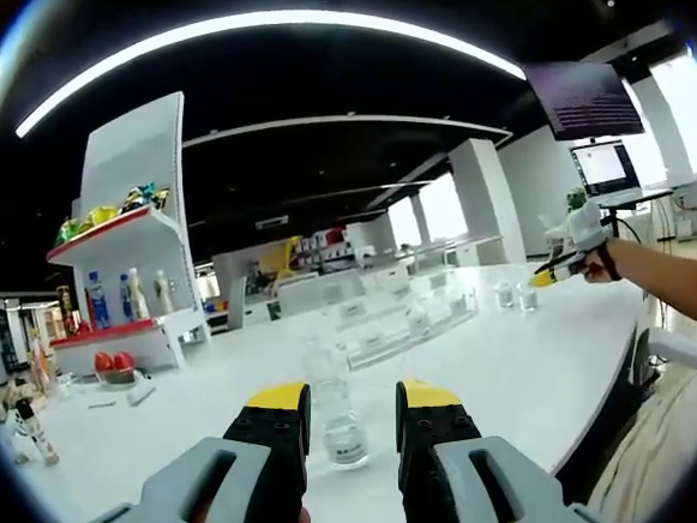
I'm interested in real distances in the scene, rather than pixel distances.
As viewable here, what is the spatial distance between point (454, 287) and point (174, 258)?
105.9 centimetres

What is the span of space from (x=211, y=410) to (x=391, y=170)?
5.419m

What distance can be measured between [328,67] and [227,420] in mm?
2911

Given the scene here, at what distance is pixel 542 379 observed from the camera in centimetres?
21.4

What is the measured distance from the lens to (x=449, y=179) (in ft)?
17.154

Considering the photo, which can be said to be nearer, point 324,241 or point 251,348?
point 251,348

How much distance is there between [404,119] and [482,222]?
2.401 m

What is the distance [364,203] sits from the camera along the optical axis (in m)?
5.860

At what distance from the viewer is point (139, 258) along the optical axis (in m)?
0.834

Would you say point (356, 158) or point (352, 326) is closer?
point (352, 326)

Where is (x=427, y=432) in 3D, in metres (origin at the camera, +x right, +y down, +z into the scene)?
(0.026, 0.057, 0.067)

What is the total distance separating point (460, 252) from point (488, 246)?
1.337 m

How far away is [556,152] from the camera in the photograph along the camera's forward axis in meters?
3.247

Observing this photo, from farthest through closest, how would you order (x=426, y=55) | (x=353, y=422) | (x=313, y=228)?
1. (x=313, y=228)
2. (x=426, y=55)
3. (x=353, y=422)

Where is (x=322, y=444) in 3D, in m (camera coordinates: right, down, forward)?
(-0.031, 0.210, 0.235)

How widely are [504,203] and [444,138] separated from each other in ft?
5.349

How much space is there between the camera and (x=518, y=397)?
208mm

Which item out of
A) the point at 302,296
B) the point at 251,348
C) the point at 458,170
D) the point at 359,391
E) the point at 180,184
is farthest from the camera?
the point at 458,170

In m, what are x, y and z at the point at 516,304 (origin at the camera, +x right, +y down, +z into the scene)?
(0.396, 0.102, 0.500)

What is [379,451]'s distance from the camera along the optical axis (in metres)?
0.205

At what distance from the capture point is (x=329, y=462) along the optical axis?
20.1 centimetres

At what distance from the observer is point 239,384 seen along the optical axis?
18.00 inches

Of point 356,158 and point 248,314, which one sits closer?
point 248,314
